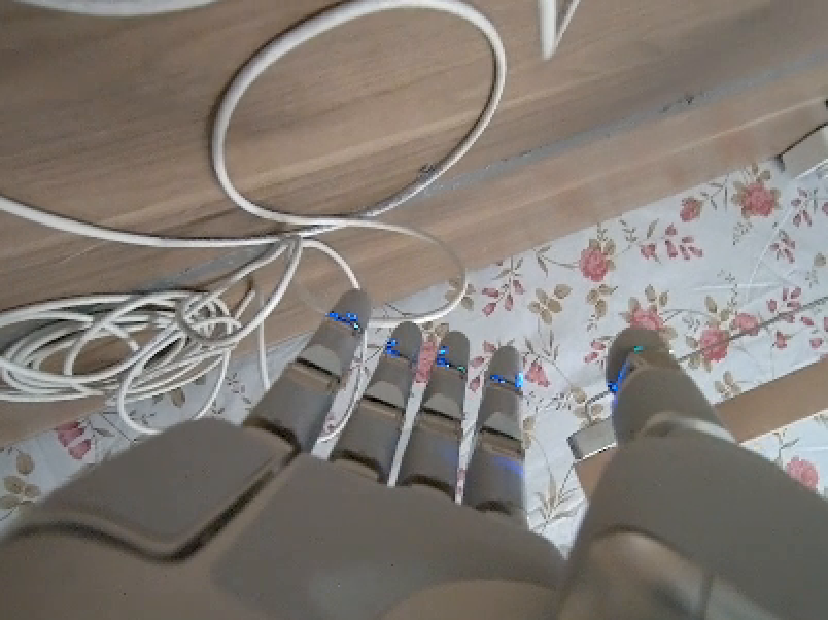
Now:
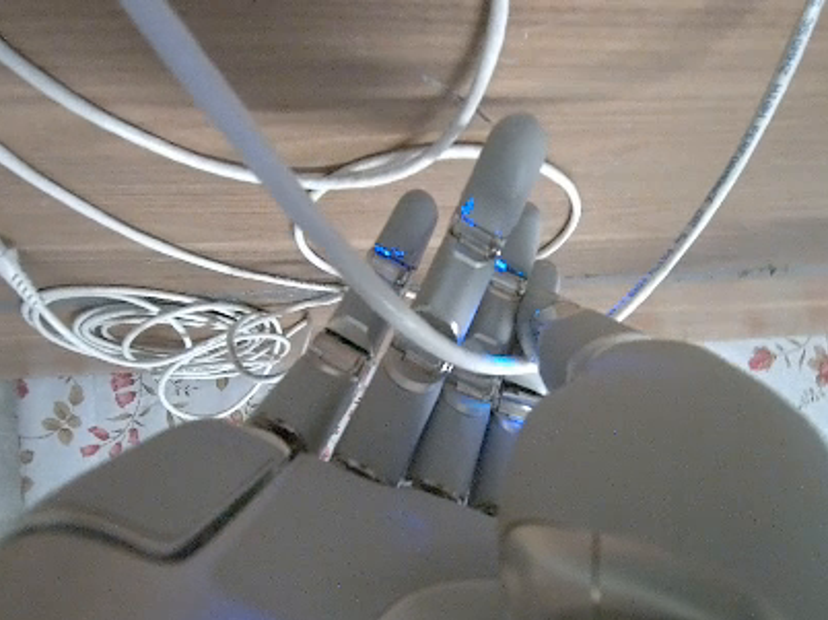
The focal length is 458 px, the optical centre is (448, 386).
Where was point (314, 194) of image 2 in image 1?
[227, 111]
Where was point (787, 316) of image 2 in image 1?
[703, 157]
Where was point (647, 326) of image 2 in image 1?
[581, 204]
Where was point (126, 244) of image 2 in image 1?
[35, 240]
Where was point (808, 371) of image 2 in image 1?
[733, 208]
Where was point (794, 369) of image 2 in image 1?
[720, 210]
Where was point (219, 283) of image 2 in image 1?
[149, 267]
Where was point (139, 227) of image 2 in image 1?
[46, 208]
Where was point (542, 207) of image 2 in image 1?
[465, 70]
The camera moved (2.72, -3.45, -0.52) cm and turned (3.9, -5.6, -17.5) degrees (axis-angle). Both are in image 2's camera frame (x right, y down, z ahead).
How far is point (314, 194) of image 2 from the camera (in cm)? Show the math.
In image 1: (227, 111)
Lens distortion: small, but non-square pixels can throw off triangulation
Estimated depth: about 23.0 cm
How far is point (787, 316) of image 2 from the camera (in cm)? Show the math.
In image 1: (703, 157)
Lens distortion: small, but non-square pixels can throw off triangulation
Estimated depth: about 56.8 cm
